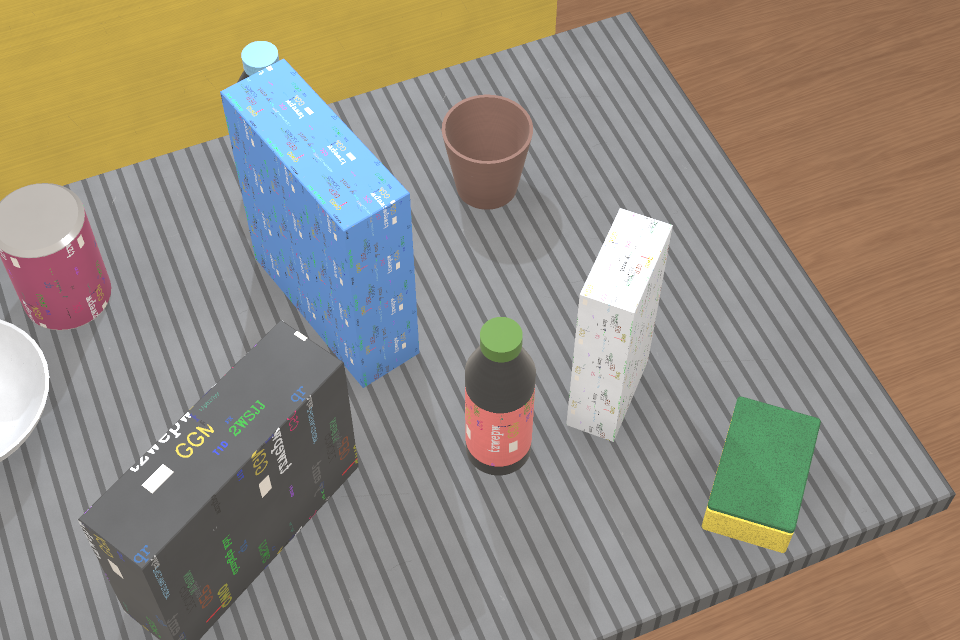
Quick one: the box located at column 325, row 220 or the cup located at column 487, row 140, which is farther out from the camera?
the cup
What's the range from the camera to the point at column 516, row 415, in centimetres?
106.6 cm
What's the distance from my viewpoint to the point at column 492, row 202, in centimetres?
127.5 cm
Out of the point at column 250, row 474 and the point at column 346, row 479, which one is the farther away?
the point at column 346, row 479
For this image, is the camera closer to the point at column 152, row 634 or not, when compared with the point at column 761, row 254? Return a boolean.
true
